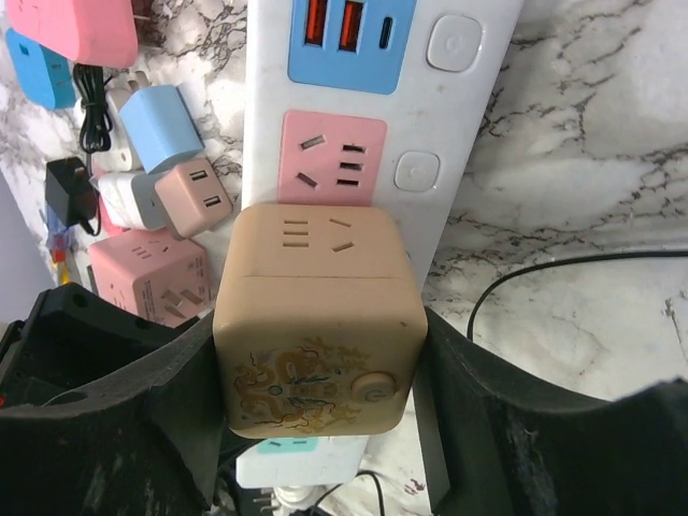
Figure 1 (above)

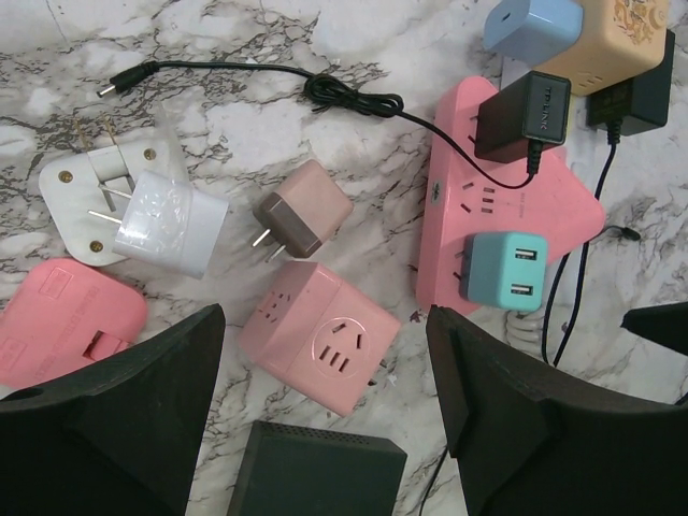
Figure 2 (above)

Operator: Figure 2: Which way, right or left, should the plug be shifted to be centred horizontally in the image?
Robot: left
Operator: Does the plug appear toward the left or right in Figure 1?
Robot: left
